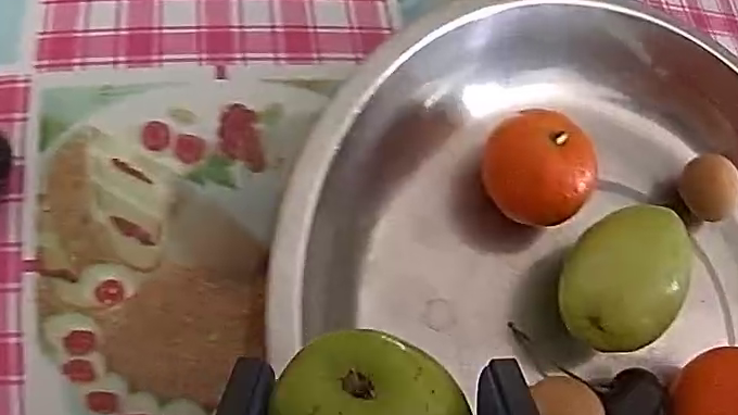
Robot gripper fingers open to 20 millimeters: is the orange @ column 538, row 159 too wide to fit between them? Format: JSON
=> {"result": true}
Without touching the camera, which way should the orange @ column 538, row 159 be moved sideways so that it's centred horizontally in the frame? Format: JSON
=> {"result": "left"}
